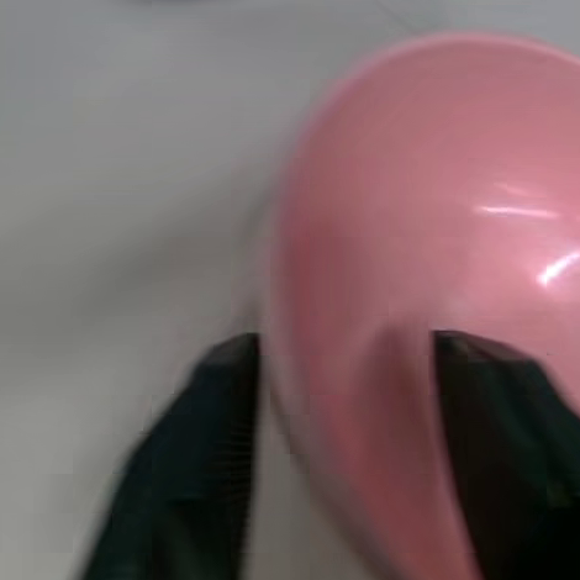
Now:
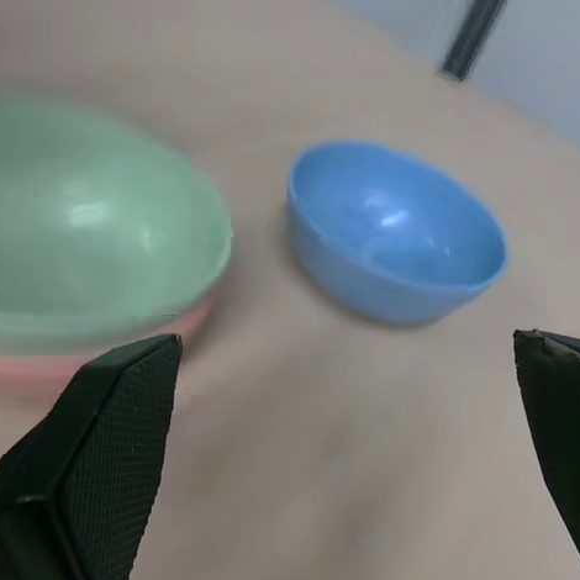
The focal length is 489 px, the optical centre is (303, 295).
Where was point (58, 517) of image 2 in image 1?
on the gripper
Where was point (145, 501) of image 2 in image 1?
on the gripper
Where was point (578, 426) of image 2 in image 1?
on the gripper
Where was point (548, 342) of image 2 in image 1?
on the gripper
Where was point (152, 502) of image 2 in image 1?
on the gripper
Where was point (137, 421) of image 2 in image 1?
on the gripper
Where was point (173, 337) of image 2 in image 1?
on the gripper
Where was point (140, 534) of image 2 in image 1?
on the gripper
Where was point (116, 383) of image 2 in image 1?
on the gripper
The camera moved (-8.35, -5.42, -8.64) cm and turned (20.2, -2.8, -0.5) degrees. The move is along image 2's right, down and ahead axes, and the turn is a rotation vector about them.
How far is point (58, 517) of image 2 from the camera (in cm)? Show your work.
Match in image 1: it moves with the camera, so can't triangulate
Depth by eye ≈ 5.8 cm
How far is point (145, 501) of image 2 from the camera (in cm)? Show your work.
Match in image 1: it moves with the camera, so can't triangulate
Depth by eye ≈ 8.2 cm
